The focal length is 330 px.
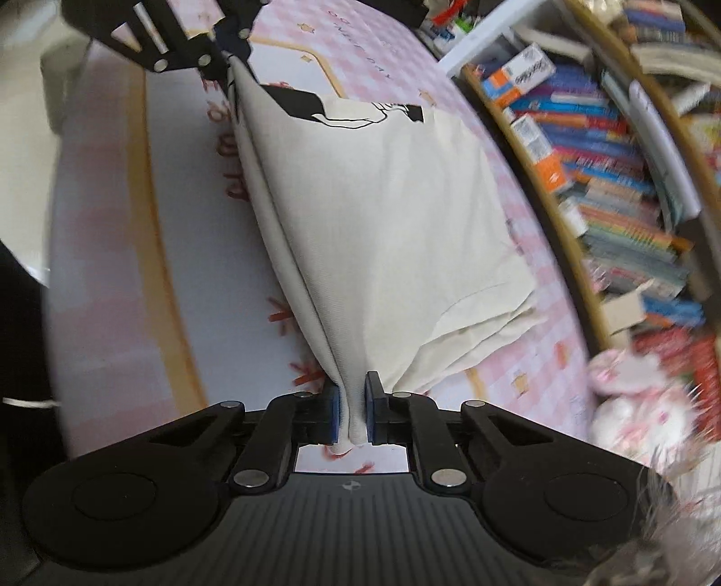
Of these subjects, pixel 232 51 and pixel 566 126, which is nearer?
pixel 232 51

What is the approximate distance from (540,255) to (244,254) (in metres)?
0.424

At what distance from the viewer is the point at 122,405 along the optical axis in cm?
11.7

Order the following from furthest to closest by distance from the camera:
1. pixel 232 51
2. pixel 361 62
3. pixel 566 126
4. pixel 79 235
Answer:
pixel 566 126 > pixel 361 62 > pixel 232 51 > pixel 79 235

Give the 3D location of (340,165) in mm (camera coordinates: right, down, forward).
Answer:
(-5, -84, 199)

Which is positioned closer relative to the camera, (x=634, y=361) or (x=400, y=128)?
(x=400, y=128)

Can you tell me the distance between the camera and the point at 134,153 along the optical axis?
0.157 meters

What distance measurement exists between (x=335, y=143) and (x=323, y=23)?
31.7 cm

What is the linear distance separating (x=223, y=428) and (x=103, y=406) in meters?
0.088

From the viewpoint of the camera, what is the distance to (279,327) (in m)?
0.175

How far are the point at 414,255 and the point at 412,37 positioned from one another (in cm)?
63.7

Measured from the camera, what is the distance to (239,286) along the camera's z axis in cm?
17.0

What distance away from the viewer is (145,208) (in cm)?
15.3

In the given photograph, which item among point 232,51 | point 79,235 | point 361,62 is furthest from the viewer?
point 361,62

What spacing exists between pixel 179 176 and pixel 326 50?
27.9 cm

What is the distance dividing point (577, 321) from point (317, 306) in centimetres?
49.1

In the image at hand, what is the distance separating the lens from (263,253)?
0.185 meters

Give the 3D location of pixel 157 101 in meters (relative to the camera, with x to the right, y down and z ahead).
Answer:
(-0.133, -0.138, 0.176)

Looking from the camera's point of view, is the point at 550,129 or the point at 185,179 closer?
the point at 185,179

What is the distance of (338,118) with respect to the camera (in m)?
0.227

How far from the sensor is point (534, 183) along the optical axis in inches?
19.19

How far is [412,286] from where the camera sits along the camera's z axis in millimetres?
201

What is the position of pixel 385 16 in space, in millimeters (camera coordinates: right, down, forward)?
(78, -605, 527)
